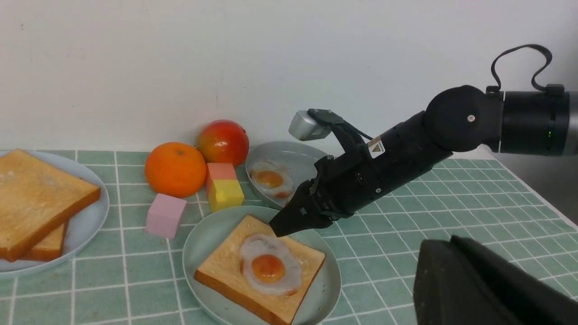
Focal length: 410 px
Point x=397, y=181 or point x=553, y=117, farther from camera? Use a full sentence. -> Depth comparison of point x=397, y=181 and point x=553, y=117: the farther is point x=397, y=181.
Looking at this photo, what's the depth of point x=408, y=304? Tell me briefly. -> Judging by eye, point x=408, y=304 is 53.8 cm from the camera.
Please compute the straight-line distance between point x=553, y=117 and point x=397, y=181. Tell me briefly. -> Straight-line distance, point x=553, y=117 to point x=397, y=181: 13.8 cm.
How far is point x=408, y=304 away from point x=319, y=188? Use a full sentence. -> Measured point to point, point x=408, y=304 and point x=319, y=188 are 23.3 cm apart.
